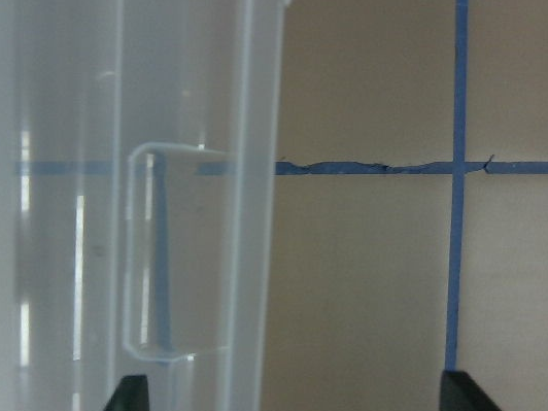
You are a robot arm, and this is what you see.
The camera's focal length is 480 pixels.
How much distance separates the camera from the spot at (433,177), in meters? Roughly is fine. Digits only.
0.39
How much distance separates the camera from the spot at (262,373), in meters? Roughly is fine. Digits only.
0.39
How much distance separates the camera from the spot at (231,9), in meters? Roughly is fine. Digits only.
0.36
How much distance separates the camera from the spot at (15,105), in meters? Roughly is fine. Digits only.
0.35
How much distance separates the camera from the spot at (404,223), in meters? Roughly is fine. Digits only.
0.39
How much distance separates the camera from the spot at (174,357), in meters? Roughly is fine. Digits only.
0.38
